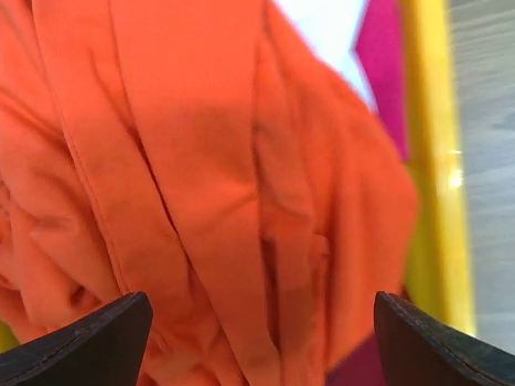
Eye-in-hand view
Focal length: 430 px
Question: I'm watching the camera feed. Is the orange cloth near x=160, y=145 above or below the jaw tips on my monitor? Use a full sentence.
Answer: In the 2D image, the orange cloth near x=160, y=145 is above the jaw tips.

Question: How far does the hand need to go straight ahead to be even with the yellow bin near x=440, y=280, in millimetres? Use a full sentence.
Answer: Projected onto the approach axis, the distance from the fingertips to the yellow bin near x=440, y=280 comes to 30 mm.

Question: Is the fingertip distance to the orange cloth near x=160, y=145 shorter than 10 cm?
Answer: yes

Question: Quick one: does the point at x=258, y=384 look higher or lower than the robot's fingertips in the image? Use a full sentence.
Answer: In the image, the point at x=258, y=384 appears lower than the robot's fingertips.

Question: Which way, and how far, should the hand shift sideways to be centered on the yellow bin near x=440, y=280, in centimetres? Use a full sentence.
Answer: The side offset from the fingertips to the yellow bin near x=440, y=280 works out to 7.9 cm to the right.

